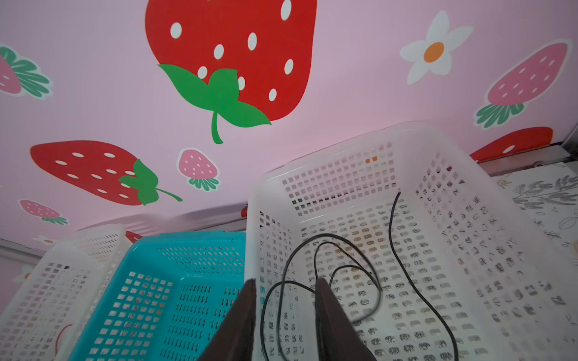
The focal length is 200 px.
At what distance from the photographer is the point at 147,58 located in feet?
0.71

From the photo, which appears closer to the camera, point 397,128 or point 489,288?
point 489,288

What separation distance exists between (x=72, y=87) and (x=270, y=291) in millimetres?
324

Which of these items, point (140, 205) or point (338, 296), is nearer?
point (338, 296)

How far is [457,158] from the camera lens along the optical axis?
0.22 metres

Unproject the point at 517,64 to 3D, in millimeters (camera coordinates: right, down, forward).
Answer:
(249, -112, 217)

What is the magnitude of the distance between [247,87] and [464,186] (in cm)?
25.6

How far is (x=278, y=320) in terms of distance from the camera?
0.736 feet

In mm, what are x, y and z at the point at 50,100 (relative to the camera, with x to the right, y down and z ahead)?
(-295, -88, 253)

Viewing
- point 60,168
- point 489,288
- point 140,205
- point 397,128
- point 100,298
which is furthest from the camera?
point 140,205

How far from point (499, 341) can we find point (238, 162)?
14.02 inches

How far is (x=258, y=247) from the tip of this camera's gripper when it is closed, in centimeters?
16.1

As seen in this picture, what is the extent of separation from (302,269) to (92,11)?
36.3 centimetres

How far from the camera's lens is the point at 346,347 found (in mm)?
58

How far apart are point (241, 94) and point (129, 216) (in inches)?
15.81

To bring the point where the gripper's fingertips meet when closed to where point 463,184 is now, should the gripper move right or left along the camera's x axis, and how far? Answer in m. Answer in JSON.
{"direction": "right", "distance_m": 0.187}

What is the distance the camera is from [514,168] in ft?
0.96

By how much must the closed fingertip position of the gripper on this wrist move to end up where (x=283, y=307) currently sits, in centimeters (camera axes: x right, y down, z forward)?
(-0.2, 9.8, 15.0)

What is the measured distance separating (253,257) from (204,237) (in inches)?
3.96

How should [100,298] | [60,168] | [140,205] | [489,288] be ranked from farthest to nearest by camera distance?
1. [140,205]
2. [60,168]
3. [100,298]
4. [489,288]

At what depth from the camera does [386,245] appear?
28.4 centimetres

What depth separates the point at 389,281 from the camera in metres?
0.26

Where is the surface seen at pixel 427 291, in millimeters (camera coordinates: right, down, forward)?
(168, 129, 240)

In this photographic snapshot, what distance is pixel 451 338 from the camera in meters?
0.21

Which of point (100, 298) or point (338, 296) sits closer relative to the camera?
point (338, 296)

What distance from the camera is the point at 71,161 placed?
33.2cm

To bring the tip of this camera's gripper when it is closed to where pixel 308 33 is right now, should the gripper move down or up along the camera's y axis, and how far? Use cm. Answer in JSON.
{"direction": "up", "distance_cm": 18.1}
